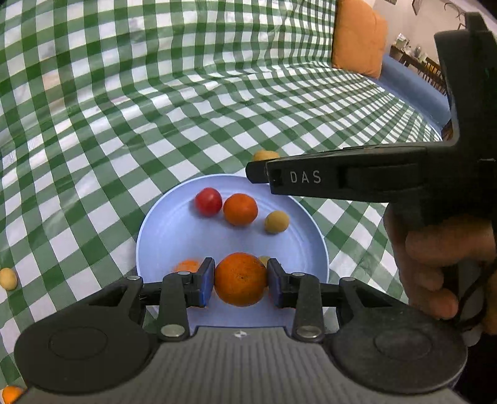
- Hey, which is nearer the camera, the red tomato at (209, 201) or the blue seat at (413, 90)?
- The red tomato
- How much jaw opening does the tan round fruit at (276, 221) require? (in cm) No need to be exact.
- 3 centimeters
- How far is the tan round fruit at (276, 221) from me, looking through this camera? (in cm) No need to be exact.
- 26 centimeters
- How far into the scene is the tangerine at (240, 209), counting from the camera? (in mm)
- 247 millimeters
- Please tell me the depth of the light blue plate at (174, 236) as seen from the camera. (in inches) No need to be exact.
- 9 inches
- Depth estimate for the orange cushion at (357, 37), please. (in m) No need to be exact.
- 0.76 meters
